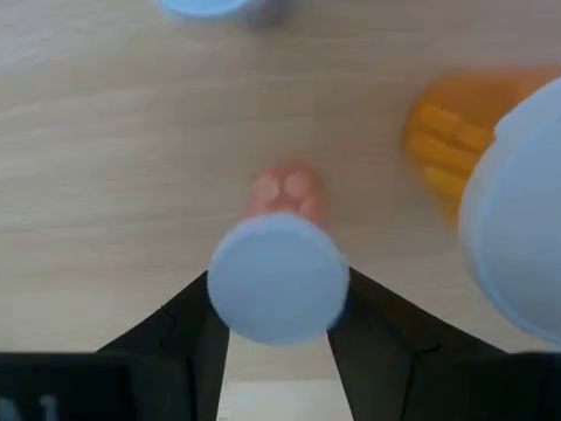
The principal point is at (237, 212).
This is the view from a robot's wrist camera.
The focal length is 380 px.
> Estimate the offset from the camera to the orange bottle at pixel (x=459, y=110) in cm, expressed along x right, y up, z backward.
6.3, 2.8, -10.4
